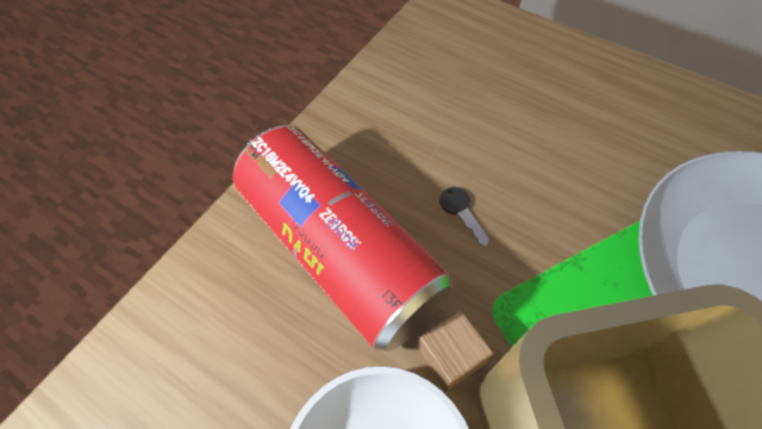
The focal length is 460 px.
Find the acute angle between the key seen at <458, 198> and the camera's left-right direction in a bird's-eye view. 72°.
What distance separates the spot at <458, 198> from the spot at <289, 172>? 11.0 cm.
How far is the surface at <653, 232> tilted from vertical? 62°.
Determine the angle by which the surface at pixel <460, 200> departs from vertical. 90°.
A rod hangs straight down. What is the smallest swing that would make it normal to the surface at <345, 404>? 47°.
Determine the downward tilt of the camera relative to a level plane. 60°.
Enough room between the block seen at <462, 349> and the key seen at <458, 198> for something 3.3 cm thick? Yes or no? Yes.
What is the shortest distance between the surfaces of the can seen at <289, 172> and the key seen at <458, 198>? 4.3 cm.
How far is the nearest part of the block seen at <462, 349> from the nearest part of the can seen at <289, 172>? 0.6 cm.
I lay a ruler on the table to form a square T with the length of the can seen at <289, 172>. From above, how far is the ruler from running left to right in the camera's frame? 40°.
